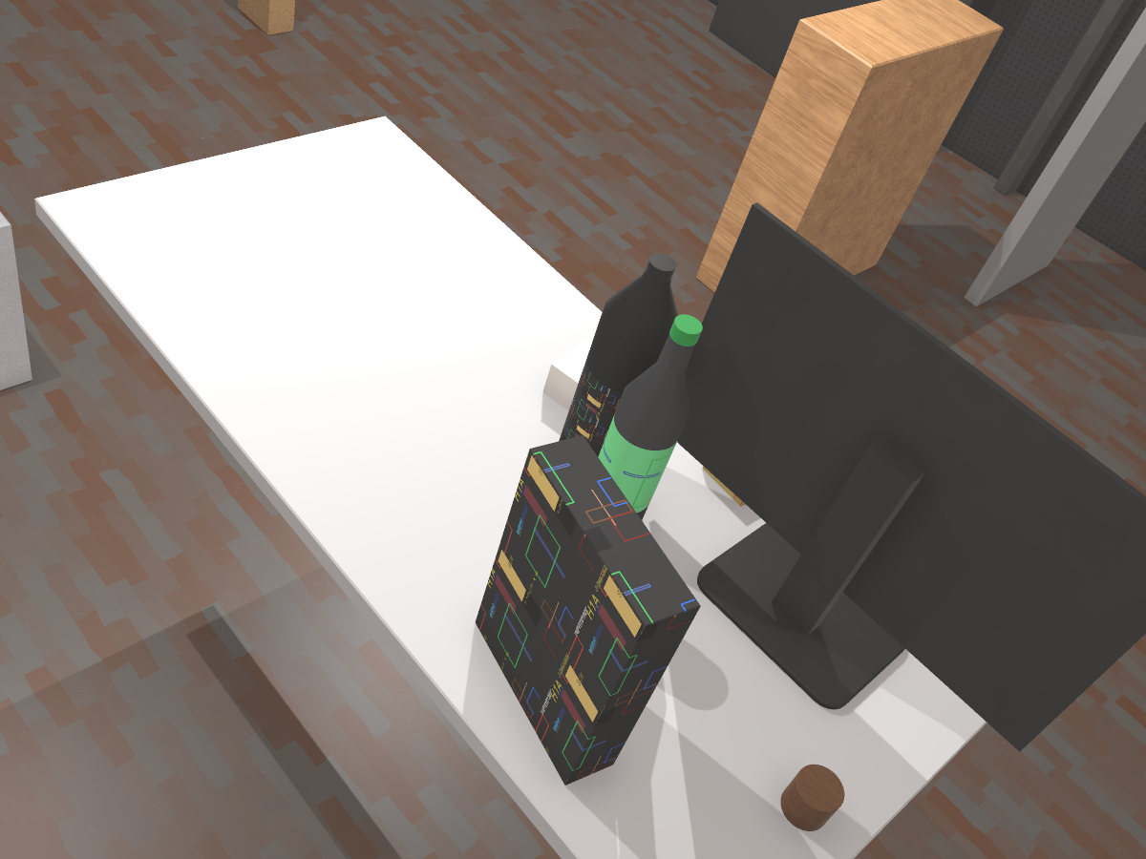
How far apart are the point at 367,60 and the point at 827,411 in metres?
2.670

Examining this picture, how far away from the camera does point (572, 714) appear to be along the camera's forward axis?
1.048 m

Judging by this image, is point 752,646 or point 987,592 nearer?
point 987,592

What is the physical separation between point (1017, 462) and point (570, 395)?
0.585 meters

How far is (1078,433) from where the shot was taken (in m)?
2.991

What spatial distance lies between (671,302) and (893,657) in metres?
0.482

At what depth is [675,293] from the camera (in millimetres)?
2993

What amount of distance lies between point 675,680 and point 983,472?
0.388 meters

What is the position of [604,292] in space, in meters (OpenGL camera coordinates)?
(0.083, 0.355, -2.923)

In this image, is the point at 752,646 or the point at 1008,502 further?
the point at 752,646

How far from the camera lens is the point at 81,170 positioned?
2.760 metres

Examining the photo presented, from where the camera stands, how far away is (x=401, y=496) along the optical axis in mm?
1295

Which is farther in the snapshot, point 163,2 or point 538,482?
point 163,2

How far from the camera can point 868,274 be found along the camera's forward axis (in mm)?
3280

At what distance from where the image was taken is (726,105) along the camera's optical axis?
149.06 inches

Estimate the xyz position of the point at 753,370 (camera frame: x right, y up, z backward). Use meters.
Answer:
(0.196, 0.064, -1.224)

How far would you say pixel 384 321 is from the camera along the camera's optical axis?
149.3 cm
